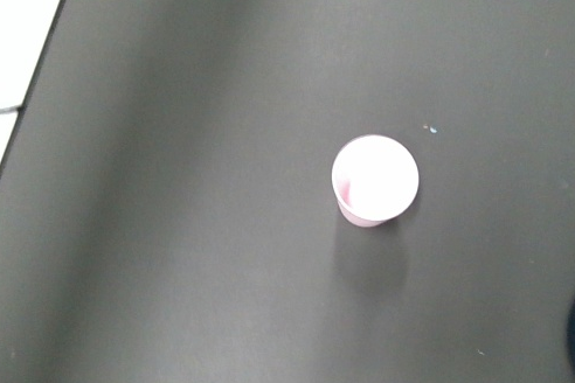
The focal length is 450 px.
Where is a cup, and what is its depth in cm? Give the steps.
Position in the image: (375, 178)
Edges: (361, 137), (389, 219)
Size in the image = sqrt((389 - 361)^2 + (219 - 137)^2) = 87 px
Actual size: about 7.7 cm
Depth = focal length * actual size / size in the image = 450 * 7.7 / 87 = 39.8 cm
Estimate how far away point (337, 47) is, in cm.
50.1
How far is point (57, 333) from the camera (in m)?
0.448
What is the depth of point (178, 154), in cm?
47.7
